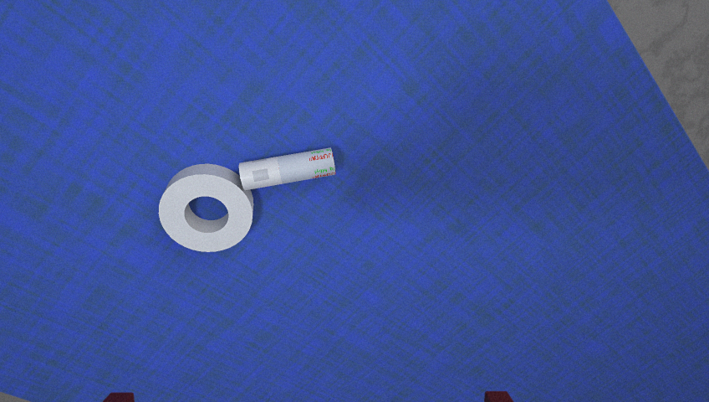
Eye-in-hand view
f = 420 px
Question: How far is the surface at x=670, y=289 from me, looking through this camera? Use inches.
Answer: 18.9 in, roughly.

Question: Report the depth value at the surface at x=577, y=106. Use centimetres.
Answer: That's 34.9 cm.

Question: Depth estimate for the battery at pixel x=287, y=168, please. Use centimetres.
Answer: 31.0 cm.

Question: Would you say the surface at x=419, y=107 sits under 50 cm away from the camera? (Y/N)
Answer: Y

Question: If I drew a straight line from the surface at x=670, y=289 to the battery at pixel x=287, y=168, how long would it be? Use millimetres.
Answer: Around 461 mm.

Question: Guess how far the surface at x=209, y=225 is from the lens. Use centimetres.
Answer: The depth is 33.5 cm.

